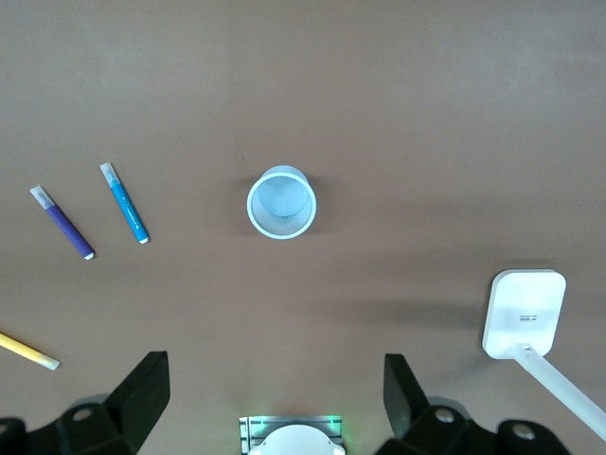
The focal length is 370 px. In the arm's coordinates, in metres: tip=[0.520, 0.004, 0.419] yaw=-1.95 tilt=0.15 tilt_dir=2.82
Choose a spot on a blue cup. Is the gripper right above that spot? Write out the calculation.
Blue cup: pixel (281, 204)
Going straight down, the gripper lands at: (292, 195)
Error right in the picture ≈ -0.019 m
Error up in the picture ≈ -0.013 m
Picture right, in the arm's axes = (cos(yaw), sin(yaw)) = (cos(-1.95), sin(-1.95)) = (-0.370, -0.929)
Picture up, in the arm's axes = (-sin(yaw), cos(yaw)) = (0.929, -0.370)
Move = error right × picture right + error up × picture up = -0.019 × (-0.370, -0.929) + (-0.013) × (0.929, -0.370) = (-0.005, 0.022) m
Goal = tip + move = (0.520, 0.004) + (-0.005, 0.022) = (0.515, 0.026) m
Distance to move = √((-0.005)² + 0.022²) = 0.023 m
Lined up (within 0.02 m)? 0.023 ≥ 0.02, so no
